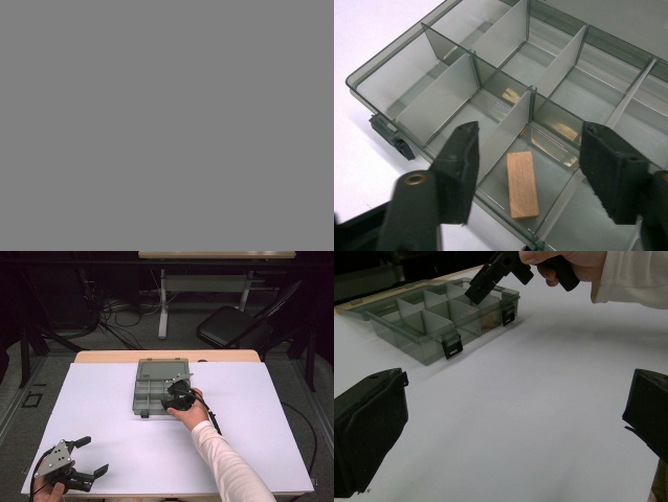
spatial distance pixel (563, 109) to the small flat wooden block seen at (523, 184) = 5 cm
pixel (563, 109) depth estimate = 12 cm
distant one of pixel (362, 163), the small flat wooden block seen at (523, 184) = pixel (362, 163)
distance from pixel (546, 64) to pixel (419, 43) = 10 cm
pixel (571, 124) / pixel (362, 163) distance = 14 cm
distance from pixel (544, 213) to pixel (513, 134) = 5 cm
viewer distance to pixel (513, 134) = 15 cm
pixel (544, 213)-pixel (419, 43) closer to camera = pixel (544, 213)
